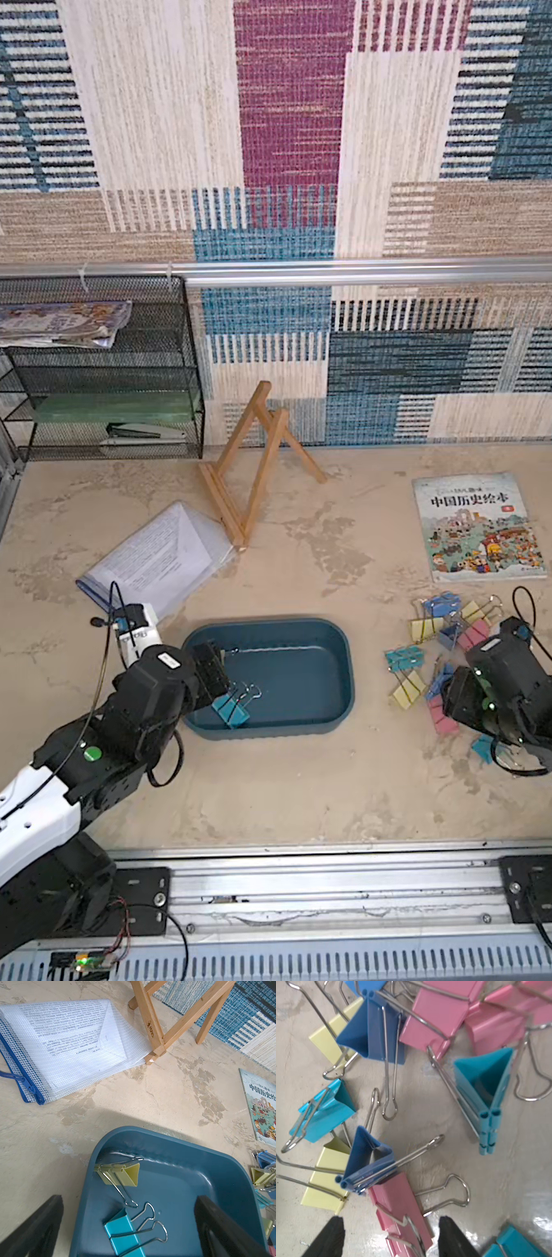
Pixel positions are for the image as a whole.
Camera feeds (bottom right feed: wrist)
Input: Which way is the pink clip at x=404, y=1208 from the fingertips, left or right, and how far?
Output: right by 0.9 centimetres
Input: What advance is still needed to bring the fingertips level with the pink clip at x=404, y=1208?
Output: approximately 2.9 centimetres
